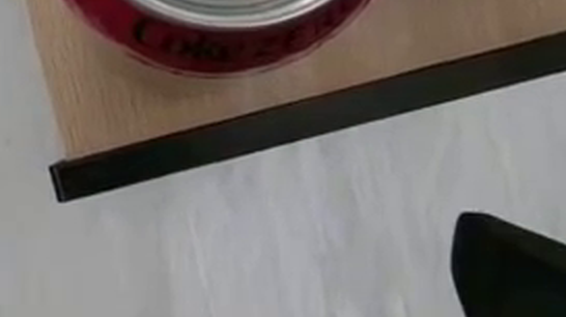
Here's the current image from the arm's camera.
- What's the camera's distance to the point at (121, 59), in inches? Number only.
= 8.7
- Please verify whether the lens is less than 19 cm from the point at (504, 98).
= no
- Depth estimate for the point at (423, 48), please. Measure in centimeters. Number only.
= 24.4
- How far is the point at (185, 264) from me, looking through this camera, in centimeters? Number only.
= 37.9
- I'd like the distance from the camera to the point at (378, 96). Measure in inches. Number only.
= 7.8
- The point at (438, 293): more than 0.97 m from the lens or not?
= no
